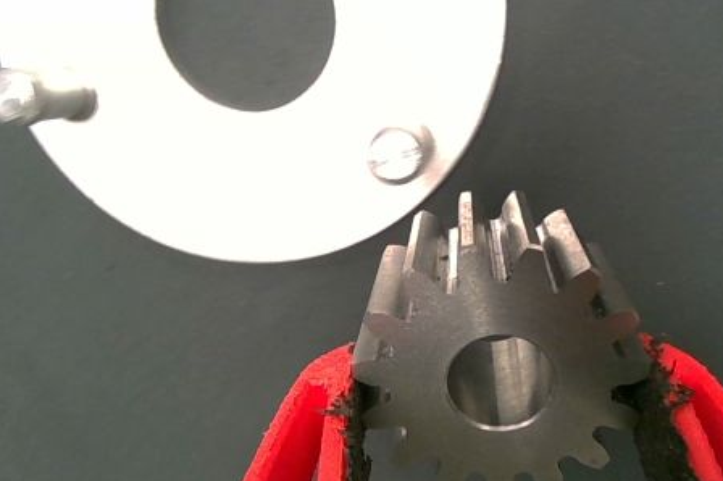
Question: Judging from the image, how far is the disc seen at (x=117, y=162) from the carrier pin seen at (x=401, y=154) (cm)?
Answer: Around 8.0 centimeters

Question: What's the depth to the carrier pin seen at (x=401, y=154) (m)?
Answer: Around 0.162 meters

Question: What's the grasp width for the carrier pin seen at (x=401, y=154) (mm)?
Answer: Around 14 millimeters

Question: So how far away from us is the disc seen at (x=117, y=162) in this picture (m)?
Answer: Around 0.171 meters

